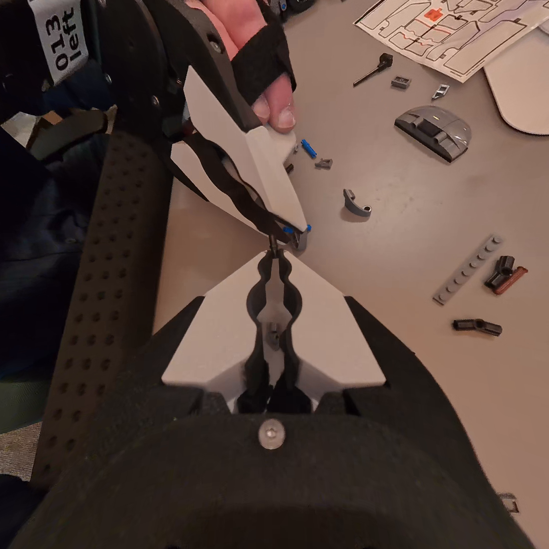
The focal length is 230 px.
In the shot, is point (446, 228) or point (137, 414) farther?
point (446, 228)

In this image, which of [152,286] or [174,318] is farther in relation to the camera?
[152,286]

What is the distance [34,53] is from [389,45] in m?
0.30

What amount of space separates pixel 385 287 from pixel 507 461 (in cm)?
12.1

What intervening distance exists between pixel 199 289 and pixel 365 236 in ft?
0.54

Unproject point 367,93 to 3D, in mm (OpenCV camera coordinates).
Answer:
(96, -187, 237)

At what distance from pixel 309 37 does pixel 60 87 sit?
0.32 metres

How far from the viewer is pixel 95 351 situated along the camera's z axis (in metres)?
0.22

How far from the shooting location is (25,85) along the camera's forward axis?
112 millimetres

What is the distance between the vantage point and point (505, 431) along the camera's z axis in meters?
0.14

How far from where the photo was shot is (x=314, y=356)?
0.07 m

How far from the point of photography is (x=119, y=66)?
0.13 m

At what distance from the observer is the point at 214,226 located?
0.807 feet

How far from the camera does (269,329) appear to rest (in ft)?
0.65

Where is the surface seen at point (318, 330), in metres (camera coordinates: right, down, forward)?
(0.015, 0.019, 0.079)

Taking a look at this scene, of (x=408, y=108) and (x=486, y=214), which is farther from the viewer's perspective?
(x=408, y=108)

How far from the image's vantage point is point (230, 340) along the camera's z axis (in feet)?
0.25

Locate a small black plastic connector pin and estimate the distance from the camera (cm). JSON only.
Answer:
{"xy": [272, 244], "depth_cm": 14.8}
